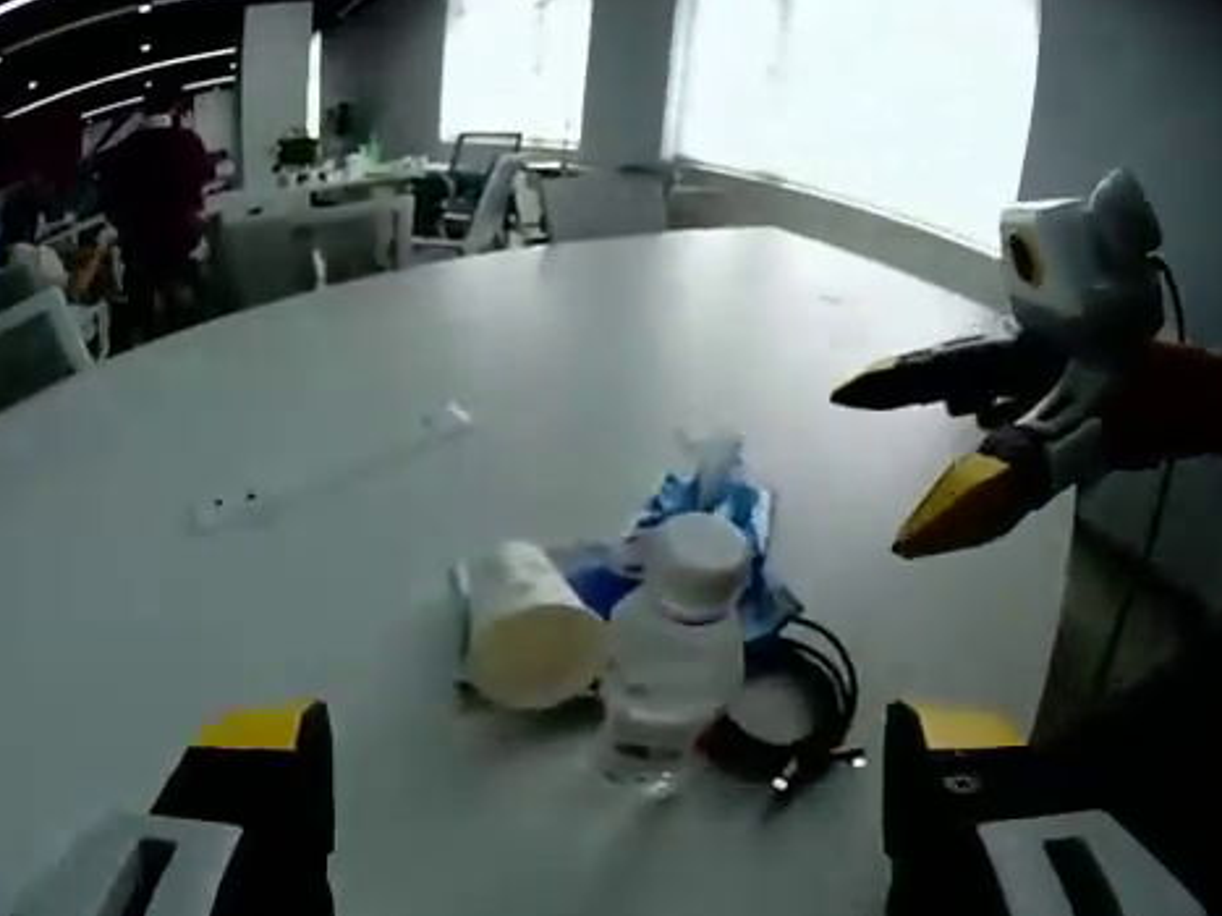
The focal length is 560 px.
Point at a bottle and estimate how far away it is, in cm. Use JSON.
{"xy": [676, 634], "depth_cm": 20.8}
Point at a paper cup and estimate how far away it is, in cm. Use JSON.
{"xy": [537, 639], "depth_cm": 28.4}
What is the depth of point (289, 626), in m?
0.332
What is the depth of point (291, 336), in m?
0.782
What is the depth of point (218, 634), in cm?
30.9
